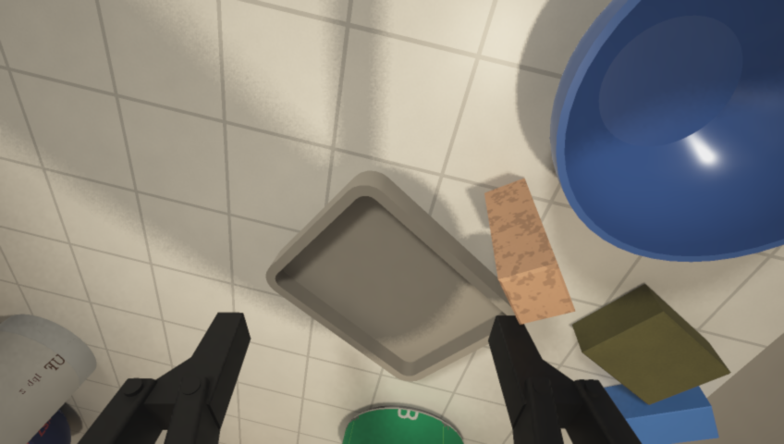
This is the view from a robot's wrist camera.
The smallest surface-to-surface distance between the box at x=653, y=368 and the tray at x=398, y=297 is 3 cm.
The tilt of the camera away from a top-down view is 33°.
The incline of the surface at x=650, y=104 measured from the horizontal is 0°.
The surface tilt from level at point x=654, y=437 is 0°.
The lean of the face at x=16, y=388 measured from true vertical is 0°.
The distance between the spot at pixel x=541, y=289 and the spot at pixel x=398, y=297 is 9 cm.
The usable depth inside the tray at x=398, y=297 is 1 cm.
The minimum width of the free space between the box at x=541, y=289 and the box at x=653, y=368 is 6 cm.
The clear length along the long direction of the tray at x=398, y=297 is 9 cm.
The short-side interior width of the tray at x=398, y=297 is 7 cm.
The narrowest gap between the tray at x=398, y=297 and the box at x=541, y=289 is 2 cm.
